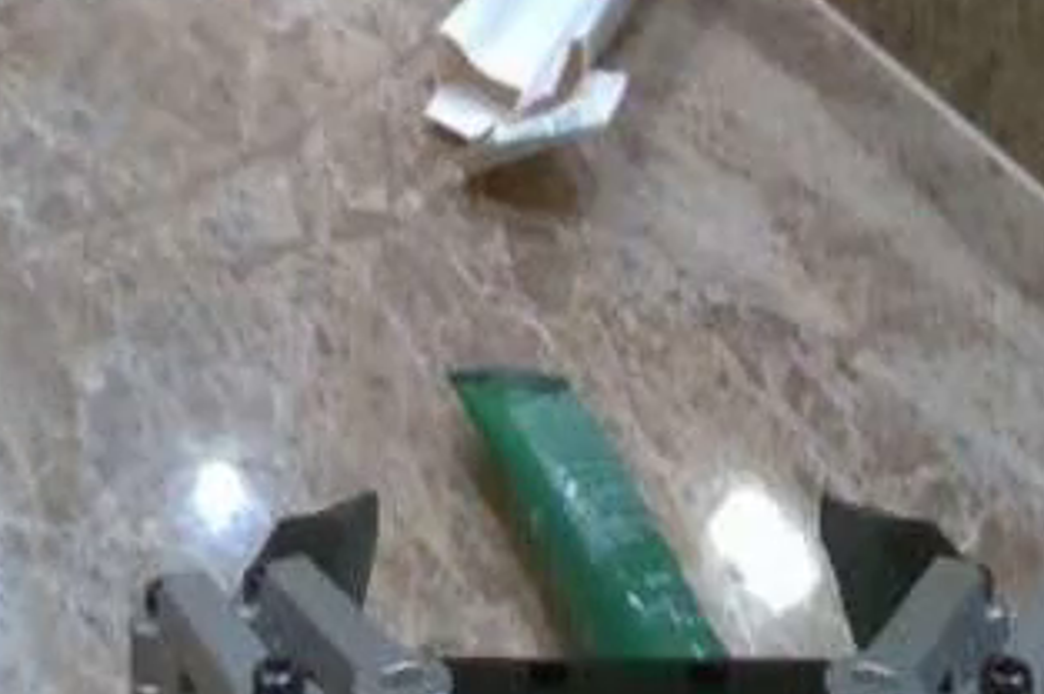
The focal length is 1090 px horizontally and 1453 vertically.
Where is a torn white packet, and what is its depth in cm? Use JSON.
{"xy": [525, 31], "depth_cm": 37.1}
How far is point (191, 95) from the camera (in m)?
0.339
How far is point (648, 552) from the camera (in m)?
0.237
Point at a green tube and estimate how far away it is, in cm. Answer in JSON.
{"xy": [592, 532], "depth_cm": 23.9}
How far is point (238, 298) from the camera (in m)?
0.289
